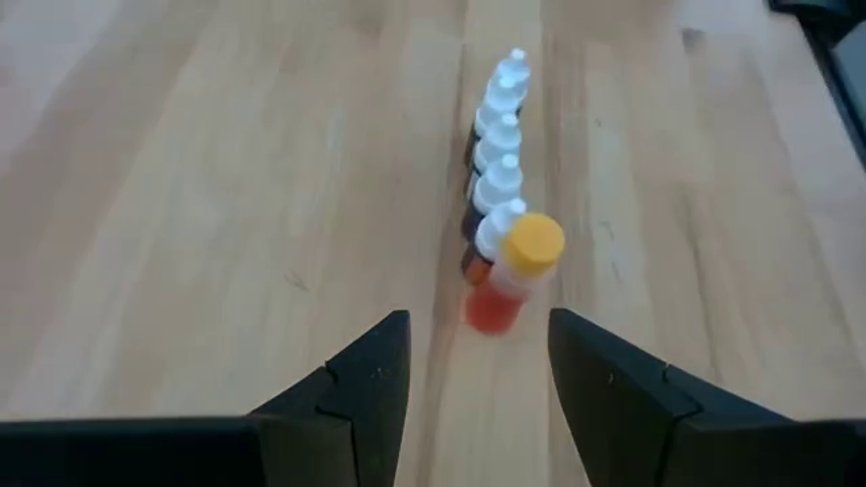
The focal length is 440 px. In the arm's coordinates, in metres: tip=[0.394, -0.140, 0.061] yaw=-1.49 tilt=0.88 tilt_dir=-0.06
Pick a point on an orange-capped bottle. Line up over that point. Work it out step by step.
Orange-capped bottle: pixel (508, 276)
Spot straight below the gripper: (437, 382)
Error right in the picture ~ 0.014 m
Error up in the picture ~ 0.020 m
Picture right, in the arm's axes = (cos(yaw), sin(yaw)) = (cos(-1.49), sin(-1.49)) = (0.081, -0.997)
Picture up, in the arm's axes = (-sin(yaw), cos(yaw)) = (0.997, 0.081)
Move = error right * picture right + error up * picture up = 0.014 * (0.081, -0.997) + 0.020 * (0.997, 0.081) = (0.021, -0.012) m
New position = tip + move = (0.394, -0.140) + (0.021, -0.012) = (0.415, -0.152) m
Length of the move = sqrt(0.021**2 + (-0.012)**2) = 0.024 m
Already lined up (within 0.02 m)? 0.024 >= 0.02, so no
